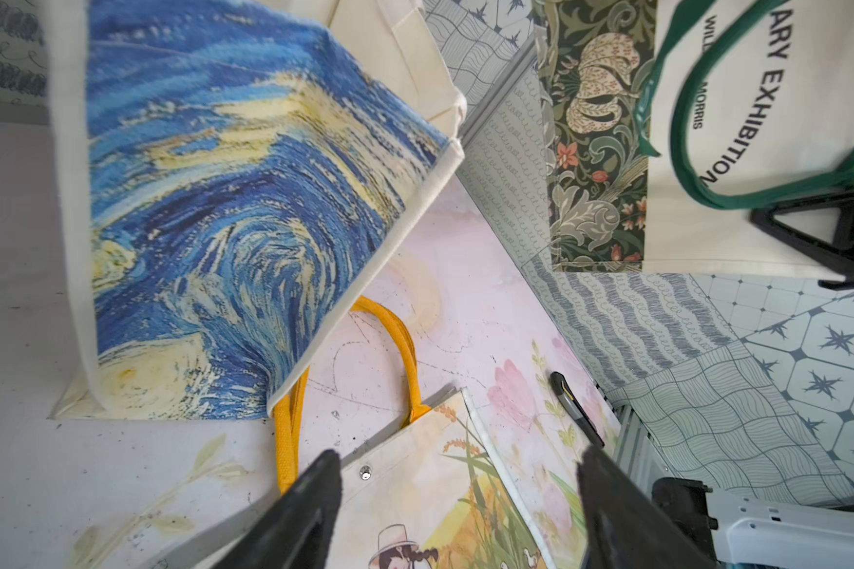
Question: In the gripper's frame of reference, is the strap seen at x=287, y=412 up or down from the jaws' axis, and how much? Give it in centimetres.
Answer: down by 14.4 centimetres

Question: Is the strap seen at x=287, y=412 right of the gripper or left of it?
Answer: left

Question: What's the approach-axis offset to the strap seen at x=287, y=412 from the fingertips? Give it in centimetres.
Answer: ~15.2 centimetres

